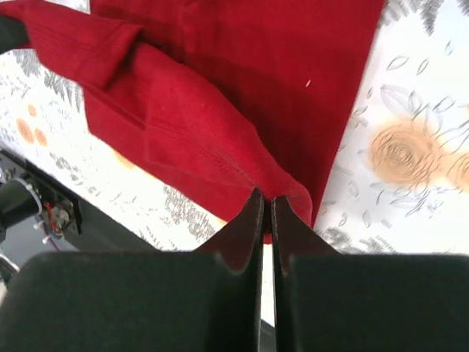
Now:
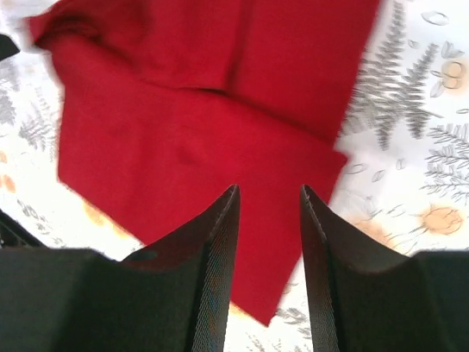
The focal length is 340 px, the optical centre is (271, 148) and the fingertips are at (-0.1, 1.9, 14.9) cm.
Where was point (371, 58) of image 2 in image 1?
out of view
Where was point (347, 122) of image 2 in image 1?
[389, 9]
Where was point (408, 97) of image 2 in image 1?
out of view
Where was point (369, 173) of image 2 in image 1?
[413, 65]
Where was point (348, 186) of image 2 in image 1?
[389, 84]
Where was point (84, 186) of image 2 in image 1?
[114, 138]
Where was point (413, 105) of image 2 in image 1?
out of view
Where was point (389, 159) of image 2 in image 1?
[435, 44]
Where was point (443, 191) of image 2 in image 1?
out of view
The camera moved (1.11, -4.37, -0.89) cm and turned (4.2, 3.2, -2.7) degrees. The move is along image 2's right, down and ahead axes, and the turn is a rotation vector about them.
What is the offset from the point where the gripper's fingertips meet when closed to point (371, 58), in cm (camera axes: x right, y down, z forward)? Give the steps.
Match in image 1: out of view, so can't triangulate
Depth by eye ≈ 18.3 cm
Right of the camera = (x - centre x) * depth / focal length = (371 - 271) * 18.3 / 340 = 5.4 cm
Down from the camera = (y - centre y) * depth / focal length = (58 - 148) * 18.3 / 340 = -4.8 cm
Offset = (right, down, depth) - fingertips = (5.4, -4.8, 18.3) - (-0.1, 1.9, 14.9) = (5.5, -6.7, 3.4) cm
Would closing now pinch that exact spot? no
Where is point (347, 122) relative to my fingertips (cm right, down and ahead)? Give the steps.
Match in image 1: (389, 9)
Lens distortion: small
Without the rotation = (389, 9) rotated by (-4.2, -3.2, 2.7) degrees = (371, 44)
Shift in y = 44 - 122 = -78 px
Pixels from centre = 44 - 148 = -104 px
Depth = (focal length * move down - pixels from centre * move ahead) / shift = (340 * (-4.37) - (-104) * (-0.89)) / (-78) = (-1485.8 - 92.56) / (-78) = -1578.36 / (-78) = 20.2 cm
Right of the camera = (x - centre x) * depth / focal length = (347 - 271) * 20.2 / 340 = 4.5 cm
Down from the camera = (y - centre y) * depth / focal length = (122 - 148) * 20.2 / 340 = -1.5 cm
Offset = (right, down, depth) - fingertips = (4.5, -1.5, 20.2) - (-0.1, 1.9, 14.9) = (4.6, -3.4, 5.3) cm
Would closing now pinch that exact spot? no
